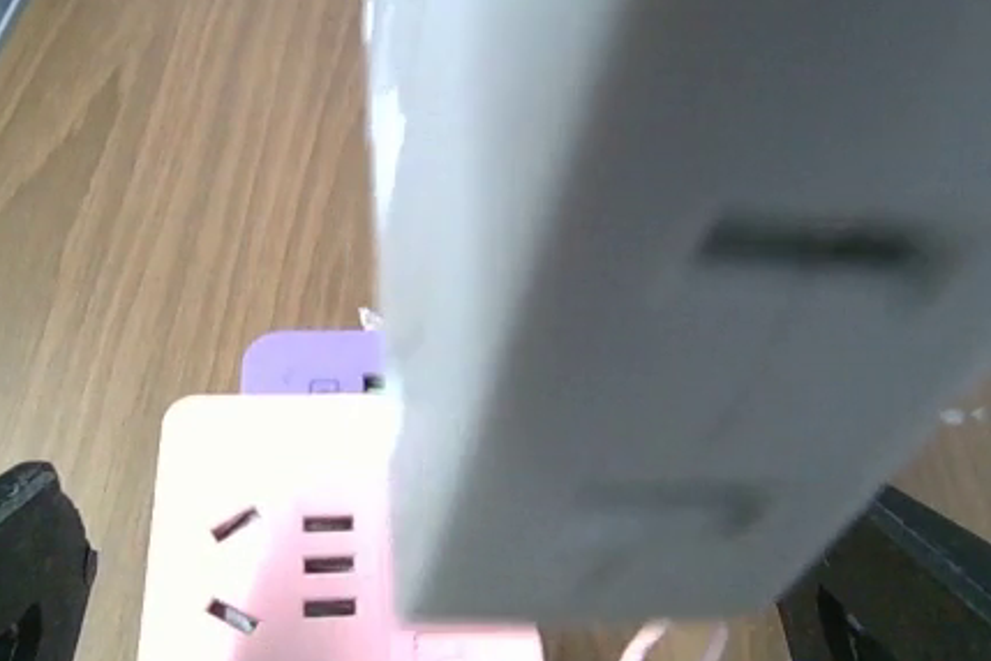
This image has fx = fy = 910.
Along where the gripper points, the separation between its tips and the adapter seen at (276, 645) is 1.6 centimetres.
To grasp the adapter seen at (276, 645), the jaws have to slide left.
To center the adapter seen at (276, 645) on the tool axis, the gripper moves 2.2 centimetres left and 4.2 centimetres down.
